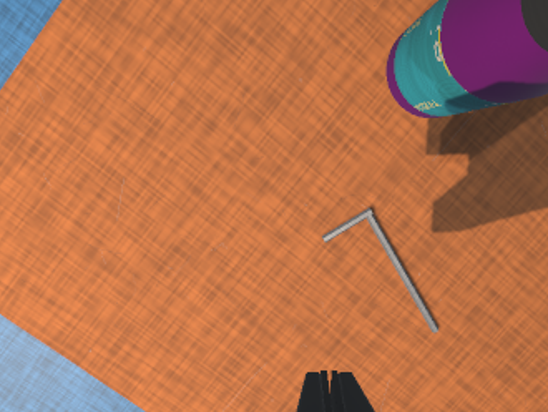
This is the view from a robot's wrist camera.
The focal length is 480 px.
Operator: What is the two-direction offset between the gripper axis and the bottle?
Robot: right: 1.9 inches / up: 4.0 inches
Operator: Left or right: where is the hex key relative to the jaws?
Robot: right
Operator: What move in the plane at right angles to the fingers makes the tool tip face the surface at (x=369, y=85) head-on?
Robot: right: 1.0 inches / up: 3.8 inches
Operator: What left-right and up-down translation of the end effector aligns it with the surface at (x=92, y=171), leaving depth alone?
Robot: left: 4.2 inches / up: 2.3 inches
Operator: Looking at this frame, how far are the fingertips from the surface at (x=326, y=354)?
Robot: about 4.4 inches
